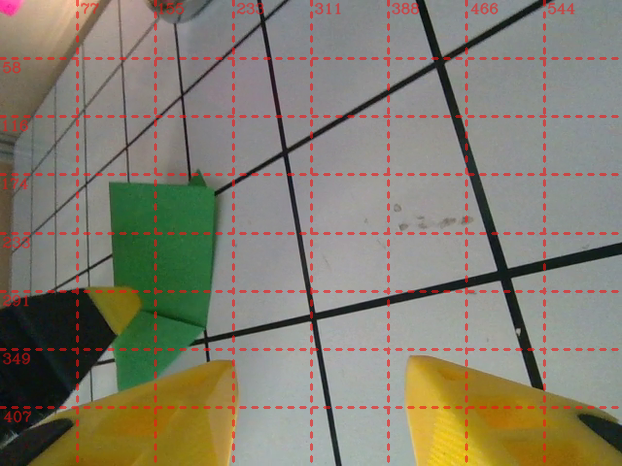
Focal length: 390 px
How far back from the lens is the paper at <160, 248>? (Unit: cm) 28.4
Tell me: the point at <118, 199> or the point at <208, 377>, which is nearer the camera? point at <208, 377>
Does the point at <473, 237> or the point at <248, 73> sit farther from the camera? point at <248, 73>
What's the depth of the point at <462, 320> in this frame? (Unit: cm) 15.9
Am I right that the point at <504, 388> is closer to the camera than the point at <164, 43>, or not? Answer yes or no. Yes
